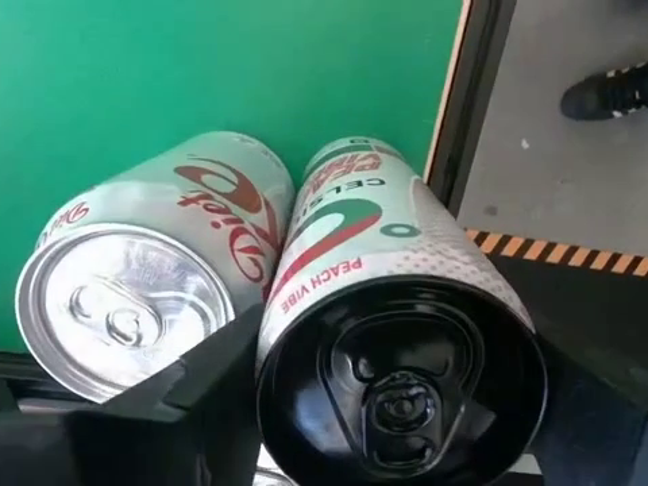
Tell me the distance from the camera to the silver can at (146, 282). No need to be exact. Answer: 11 cm
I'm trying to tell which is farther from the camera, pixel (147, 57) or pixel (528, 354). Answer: pixel (147, 57)
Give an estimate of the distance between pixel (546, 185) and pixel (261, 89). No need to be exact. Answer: 86 cm
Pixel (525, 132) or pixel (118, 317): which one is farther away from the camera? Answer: pixel (525, 132)
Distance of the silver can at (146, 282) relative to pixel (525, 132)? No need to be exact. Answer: 91 cm
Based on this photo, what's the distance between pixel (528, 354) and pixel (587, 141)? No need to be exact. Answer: 96 cm
